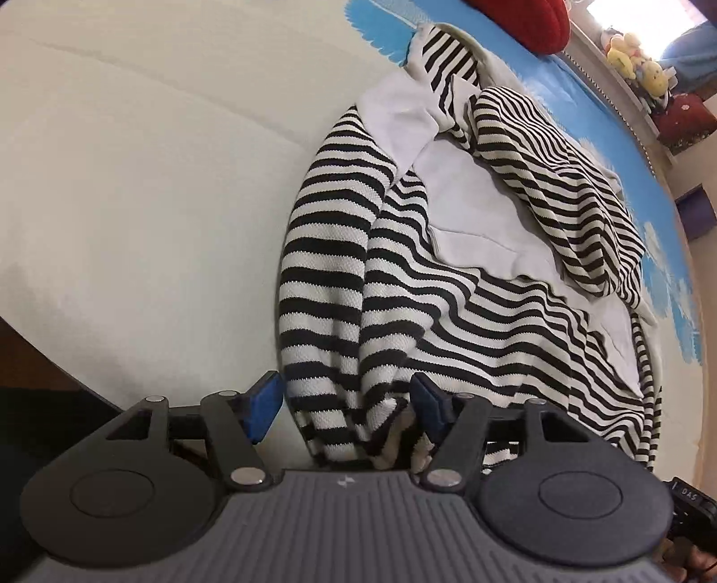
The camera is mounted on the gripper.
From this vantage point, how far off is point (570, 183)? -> Approximately 0.260 m.
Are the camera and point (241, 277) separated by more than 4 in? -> Yes.
